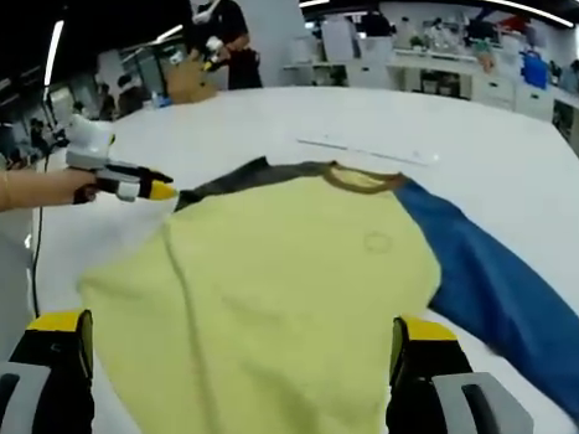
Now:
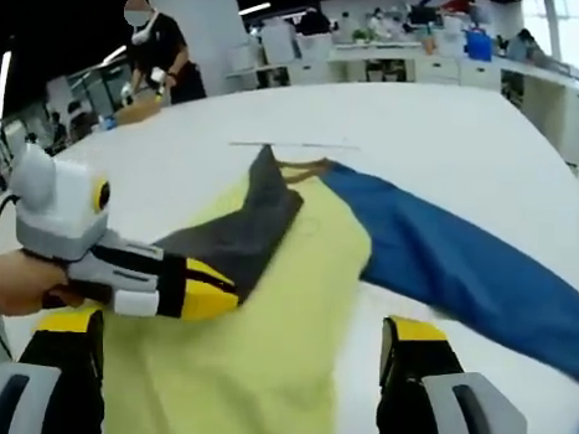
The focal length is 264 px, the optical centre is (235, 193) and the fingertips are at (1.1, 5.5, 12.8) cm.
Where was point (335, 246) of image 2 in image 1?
[405, 268]
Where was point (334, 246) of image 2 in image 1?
[404, 268]
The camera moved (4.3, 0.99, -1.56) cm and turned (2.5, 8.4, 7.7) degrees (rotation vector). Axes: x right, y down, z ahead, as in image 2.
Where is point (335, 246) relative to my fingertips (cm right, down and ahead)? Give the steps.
In image 1: (405, 268)
Lens distortion: too large to triangulate
Estimated depth ≈ 22.7 cm
Right of the camera ≈ 9.2 cm
Down from the camera ≈ 4.8 cm
Offset = (right, down, depth) − fingertips = (9.2, 4.8, 22.7) − (1.1, 5.5, 12.8) = (8.1, -0.7, 9.9) cm
If I closed now, would that point be between the fingertips? no
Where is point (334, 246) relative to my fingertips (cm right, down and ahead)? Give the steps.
In image 1: (404, 268)
Lens distortion: too large to triangulate
Estimated depth ≈ 22.8 cm
Right of the camera ≈ 9.1 cm
Down from the camera ≈ 4.9 cm
Offset = (right, down, depth) − fingertips = (9.1, 4.9, 22.8) − (1.1, 5.5, 12.8) = (8.0, -0.6, 10.0) cm
If I closed now, would that point be between the fingertips? no
